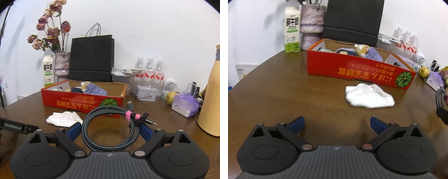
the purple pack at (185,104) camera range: 33.3cm
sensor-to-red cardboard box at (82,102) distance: 32.4cm
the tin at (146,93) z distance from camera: 48.6cm
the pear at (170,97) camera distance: 42.8cm
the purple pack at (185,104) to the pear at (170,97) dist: 10.2cm
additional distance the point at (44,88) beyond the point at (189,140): 30.0cm
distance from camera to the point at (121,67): 60.7cm
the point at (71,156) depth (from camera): 5.4cm
